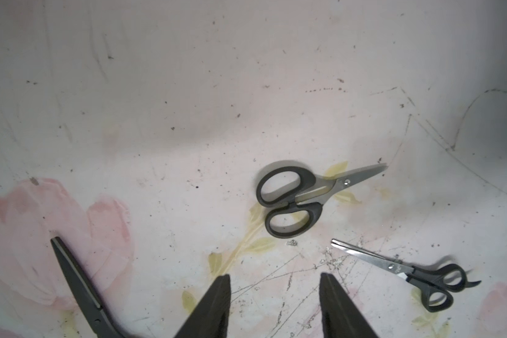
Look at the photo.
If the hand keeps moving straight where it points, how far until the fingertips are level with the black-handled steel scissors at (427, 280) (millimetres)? It's 77 mm.
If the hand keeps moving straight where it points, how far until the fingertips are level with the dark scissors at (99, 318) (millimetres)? It's 40 mm.
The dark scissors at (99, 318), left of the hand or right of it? The dark scissors at (99, 318)? left.
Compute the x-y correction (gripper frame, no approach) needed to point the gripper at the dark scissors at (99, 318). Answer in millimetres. The gripper should go 148 mm left and 95 mm down.
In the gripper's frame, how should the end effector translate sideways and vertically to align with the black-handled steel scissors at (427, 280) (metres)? Move 0.154 m right and 0.100 m down.
